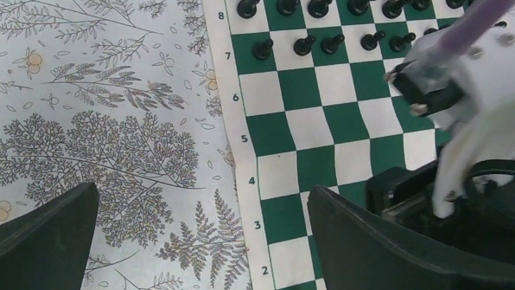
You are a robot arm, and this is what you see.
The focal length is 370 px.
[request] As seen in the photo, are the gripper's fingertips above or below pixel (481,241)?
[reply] above
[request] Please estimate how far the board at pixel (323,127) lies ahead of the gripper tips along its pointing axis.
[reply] 14.5 cm
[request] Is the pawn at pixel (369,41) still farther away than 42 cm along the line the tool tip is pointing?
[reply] no
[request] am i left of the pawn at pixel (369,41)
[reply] yes
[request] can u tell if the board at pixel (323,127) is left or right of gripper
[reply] right
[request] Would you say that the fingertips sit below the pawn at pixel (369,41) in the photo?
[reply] yes
